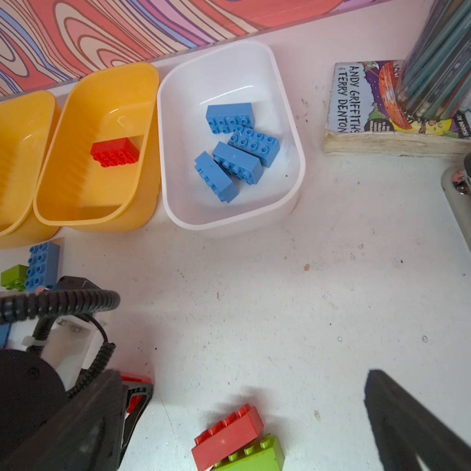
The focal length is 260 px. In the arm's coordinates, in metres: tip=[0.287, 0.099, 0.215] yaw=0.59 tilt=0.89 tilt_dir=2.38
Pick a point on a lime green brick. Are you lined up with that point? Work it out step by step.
Lime green brick: pixel (269, 450)
Going straight down, the gripper lands at: (287, 362)
Gap right in the image ≈ -0.017 m
Gap up in the image ≈ -0.065 m
Image right, in the arm's axes = (cos(yaw), sin(yaw)) = (cos(0.59), sin(0.59)) = (0.831, 0.556)
Image up, in the arm's axes = (-sin(yaw), cos(yaw)) = (-0.556, 0.831)
Move = gap right · image right + gap up · image up = -0.017 · (0.831, 0.556) + (-0.065) · (-0.556, 0.831) = (0.022, -0.063) m
Target = tip + move = (0.287, 0.099) + (0.022, -0.063) = (0.309, 0.036) m
Length of the move = √(0.022² + (-0.063)²) = 0.067 m
Lined up (within 0.02 m)? 0.067 ≥ 0.02, so no
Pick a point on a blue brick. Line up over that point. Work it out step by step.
Blue brick: pixel (224, 116)
Going straight down, the gripper lands at: (287, 362)
Gap right in the image ≈ -0.061 m
Gap up in the image ≈ 0.289 m
Image right, in the arm's axes = (cos(yaw), sin(yaw)) = (cos(0.59), sin(0.59)) = (0.831, 0.556)
Image up, in the arm's axes = (-sin(yaw), cos(yaw)) = (-0.556, 0.831)
Move = gap right · image right + gap up · image up = -0.061 · (0.831, 0.556) + 0.289 · (-0.556, 0.831) = (-0.211, 0.206) m
Target = tip + move = (0.287, 0.099) + (-0.211, 0.206) = (0.076, 0.305) m
Length of the move = √((-0.211)² + 0.206²) = 0.295 m
Lined up already (within 0.02 m)? 0.295 ≥ 0.02, so no
